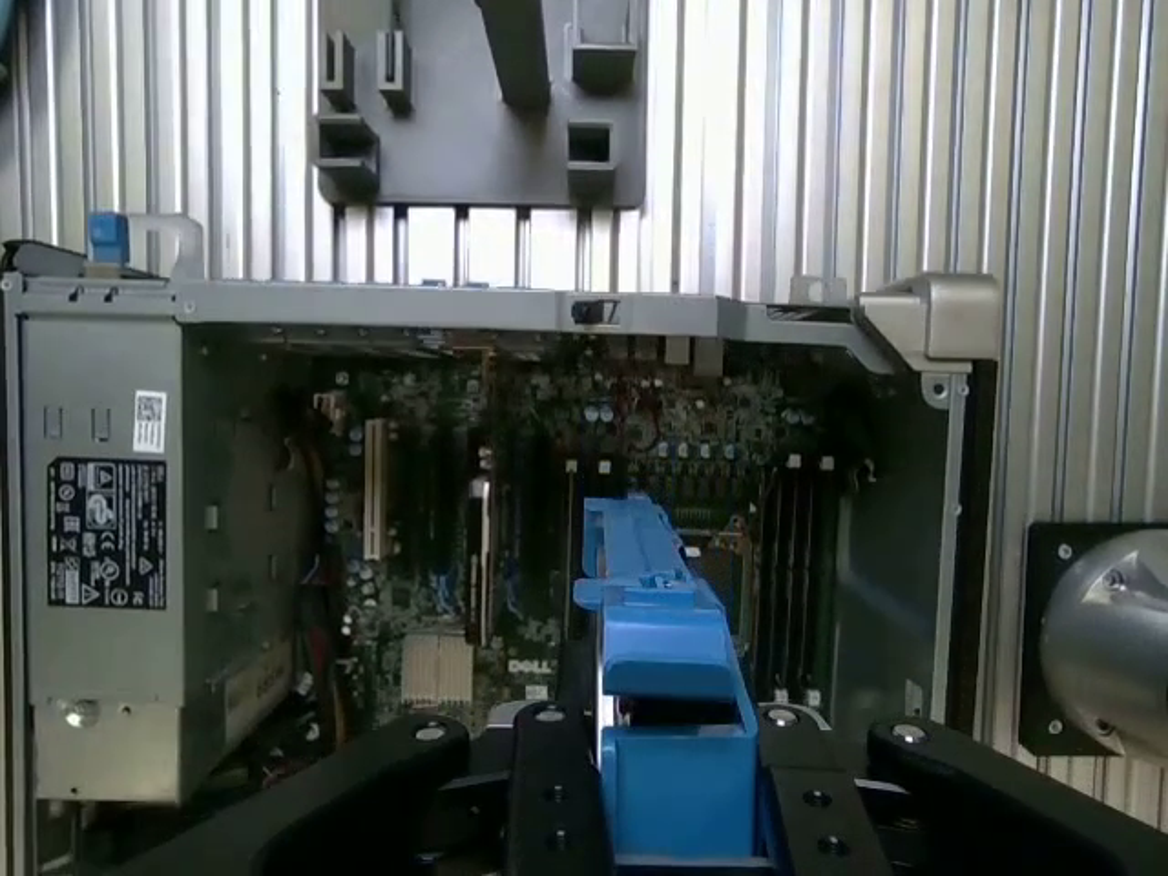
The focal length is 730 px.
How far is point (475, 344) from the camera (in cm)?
34.1
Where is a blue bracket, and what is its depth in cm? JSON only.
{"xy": [679, 780], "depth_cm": 10.4}
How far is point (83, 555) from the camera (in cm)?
30.6
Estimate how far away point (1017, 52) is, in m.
0.465
